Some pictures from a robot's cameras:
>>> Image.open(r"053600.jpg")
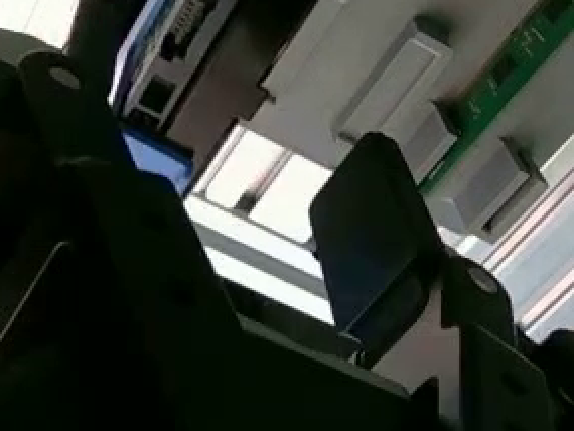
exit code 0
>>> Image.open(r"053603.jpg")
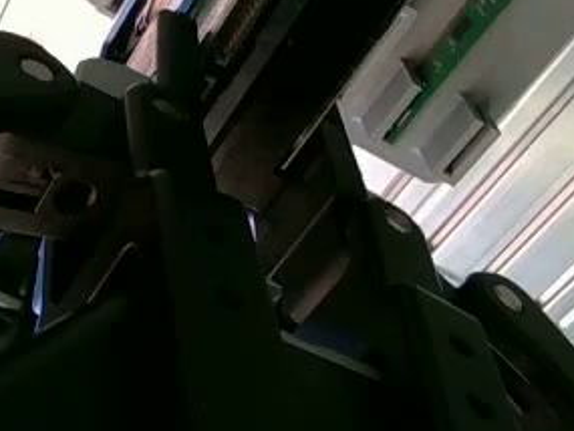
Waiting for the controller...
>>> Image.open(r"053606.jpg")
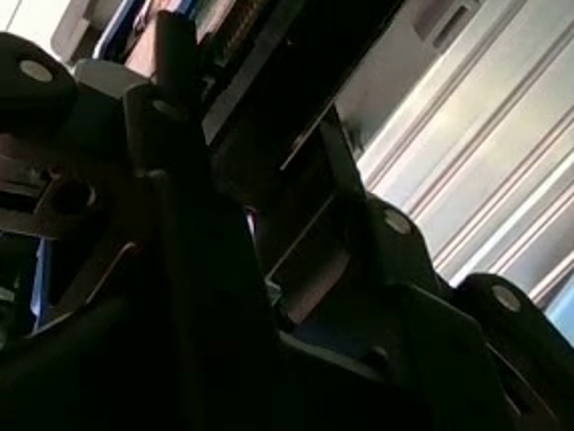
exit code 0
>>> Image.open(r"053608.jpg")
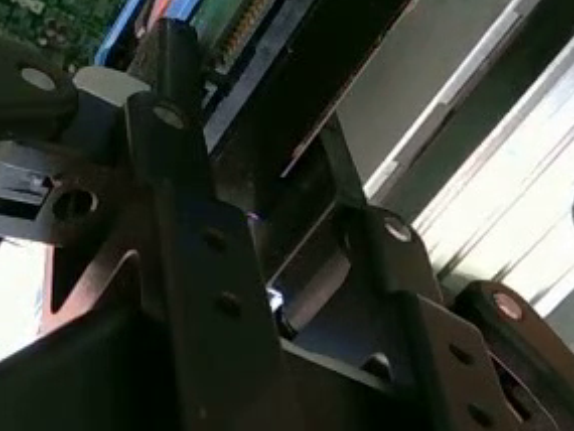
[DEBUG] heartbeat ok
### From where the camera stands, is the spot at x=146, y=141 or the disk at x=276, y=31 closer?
the spot at x=146, y=141

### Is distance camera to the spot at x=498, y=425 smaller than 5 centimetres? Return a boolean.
false

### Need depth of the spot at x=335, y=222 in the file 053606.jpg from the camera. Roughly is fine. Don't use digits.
thirteen centimetres

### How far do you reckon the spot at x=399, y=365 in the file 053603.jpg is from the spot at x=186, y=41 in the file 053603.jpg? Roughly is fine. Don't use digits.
seven centimetres

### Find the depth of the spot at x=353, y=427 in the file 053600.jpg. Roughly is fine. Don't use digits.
nine centimetres

